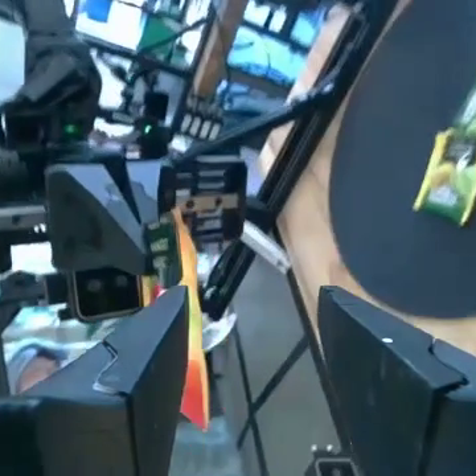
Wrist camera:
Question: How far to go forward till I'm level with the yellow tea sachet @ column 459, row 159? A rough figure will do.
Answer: 29 cm more.

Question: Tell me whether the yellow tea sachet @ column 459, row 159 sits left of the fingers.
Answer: No.

